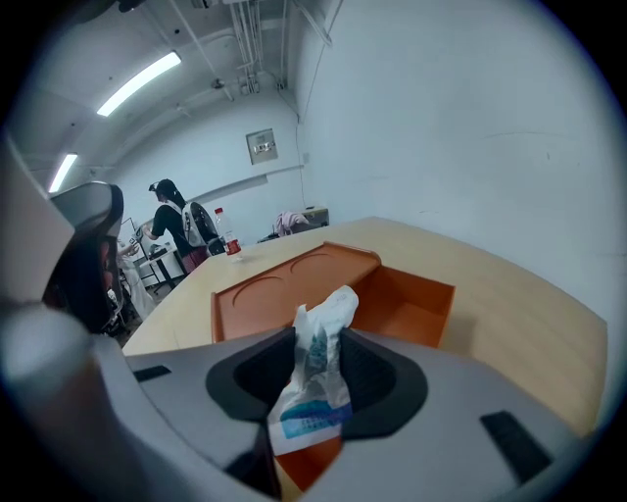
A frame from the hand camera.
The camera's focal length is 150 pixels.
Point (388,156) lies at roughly 597 mm from the camera.
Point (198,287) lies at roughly 429 mm from the camera.
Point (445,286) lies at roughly 159 mm from the camera.
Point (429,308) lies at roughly 190 mm from the camera.
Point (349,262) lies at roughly 244 mm from the camera.
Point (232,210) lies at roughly 2498 mm from the camera.
